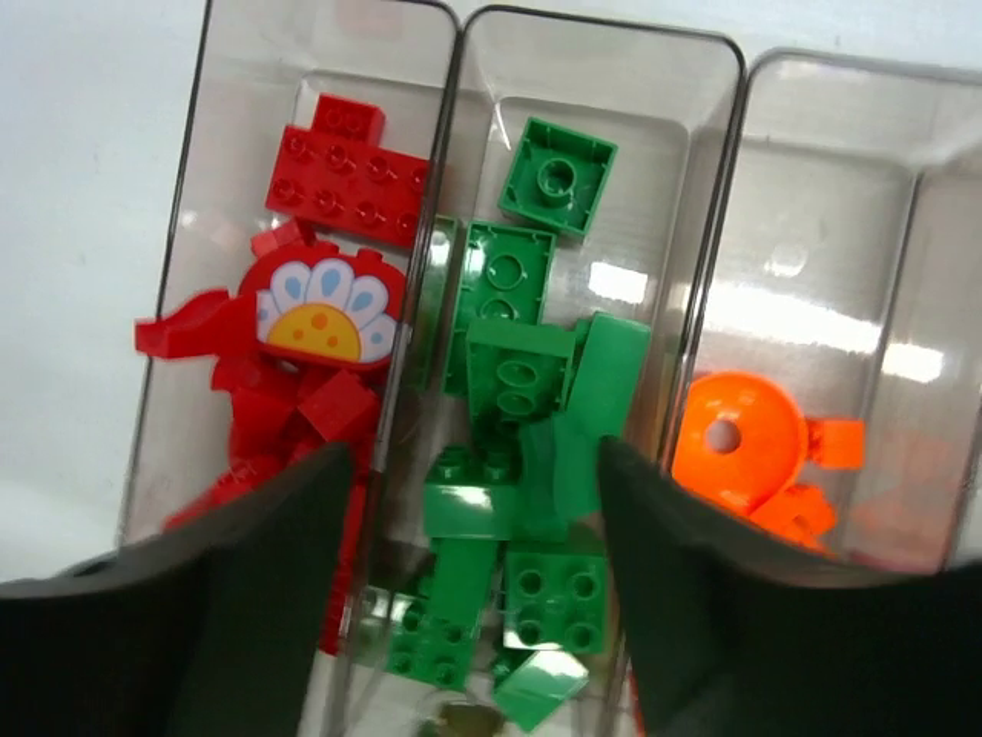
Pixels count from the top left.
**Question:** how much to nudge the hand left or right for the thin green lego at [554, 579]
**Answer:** 2.4 centimetres right to line up with the thin green lego at [554, 579].

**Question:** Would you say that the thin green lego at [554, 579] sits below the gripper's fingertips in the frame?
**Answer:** Yes.

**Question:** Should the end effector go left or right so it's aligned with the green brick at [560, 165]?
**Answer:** The answer is right.

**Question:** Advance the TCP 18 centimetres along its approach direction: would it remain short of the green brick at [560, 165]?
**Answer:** No

